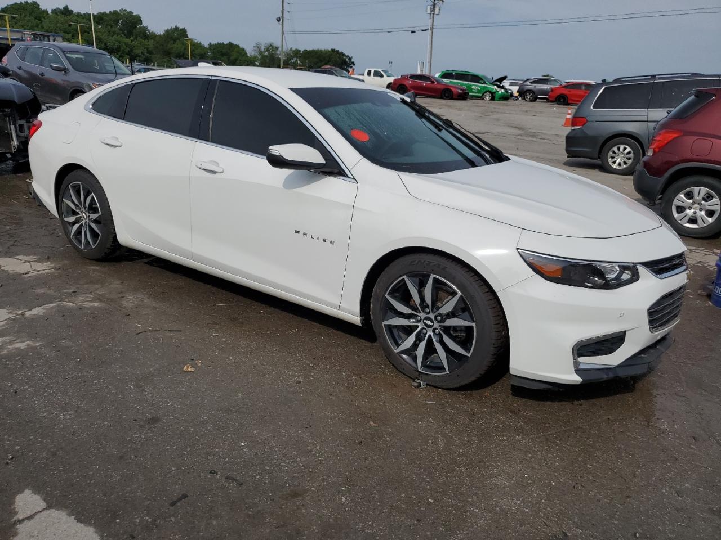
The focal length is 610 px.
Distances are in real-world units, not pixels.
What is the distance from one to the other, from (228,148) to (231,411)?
1747mm

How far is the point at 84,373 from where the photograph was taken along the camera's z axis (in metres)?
3.39

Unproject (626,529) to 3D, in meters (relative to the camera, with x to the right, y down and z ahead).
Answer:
(1.06, 1.03, 2.43)

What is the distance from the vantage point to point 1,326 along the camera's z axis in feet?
12.9

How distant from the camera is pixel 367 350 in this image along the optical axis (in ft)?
12.7

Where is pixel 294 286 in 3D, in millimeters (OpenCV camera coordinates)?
(-408, 102, 3754)

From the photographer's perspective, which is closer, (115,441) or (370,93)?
(115,441)

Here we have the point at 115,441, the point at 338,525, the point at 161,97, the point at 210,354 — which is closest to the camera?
the point at 338,525

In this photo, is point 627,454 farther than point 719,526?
Yes

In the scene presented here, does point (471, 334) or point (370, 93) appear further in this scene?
point (370, 93)

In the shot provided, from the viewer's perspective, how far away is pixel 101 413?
9.93 ft

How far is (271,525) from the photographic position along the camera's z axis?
235cm

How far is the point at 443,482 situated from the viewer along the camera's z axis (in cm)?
265

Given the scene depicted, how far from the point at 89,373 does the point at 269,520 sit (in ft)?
5.21

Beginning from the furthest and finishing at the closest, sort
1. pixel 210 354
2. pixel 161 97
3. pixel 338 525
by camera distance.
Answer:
pixel 161 97 → pixel 210 354 → pixel 338 525

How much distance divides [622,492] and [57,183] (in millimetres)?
4656

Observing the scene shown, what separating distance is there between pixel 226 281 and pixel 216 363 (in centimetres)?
142

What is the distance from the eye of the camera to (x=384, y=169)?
3441 millimetres

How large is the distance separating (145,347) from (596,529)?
267 centimetres

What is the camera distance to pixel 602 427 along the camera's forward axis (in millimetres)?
3160

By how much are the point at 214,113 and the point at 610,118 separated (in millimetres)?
9337

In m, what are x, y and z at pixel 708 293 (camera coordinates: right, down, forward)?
(3.03, 0.20, 5.30)

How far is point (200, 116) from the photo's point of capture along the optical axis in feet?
13.7
